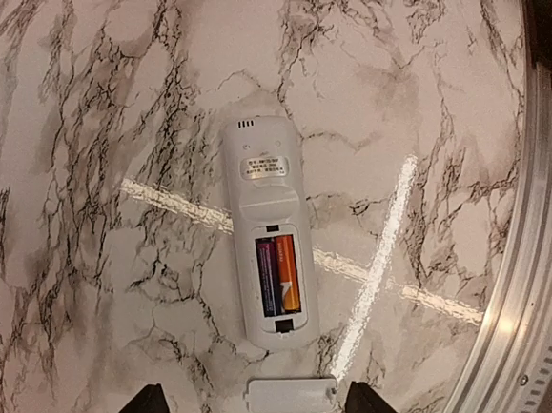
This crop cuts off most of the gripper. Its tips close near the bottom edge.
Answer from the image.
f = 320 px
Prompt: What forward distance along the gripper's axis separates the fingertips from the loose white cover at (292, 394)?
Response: 2.8 in

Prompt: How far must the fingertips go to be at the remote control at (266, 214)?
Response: 4.3 in

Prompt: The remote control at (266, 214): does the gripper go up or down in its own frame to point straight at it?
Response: up

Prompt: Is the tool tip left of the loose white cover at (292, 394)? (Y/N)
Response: Y

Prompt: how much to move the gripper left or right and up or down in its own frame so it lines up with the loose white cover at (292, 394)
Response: right 1.0 in; down 3.5 in

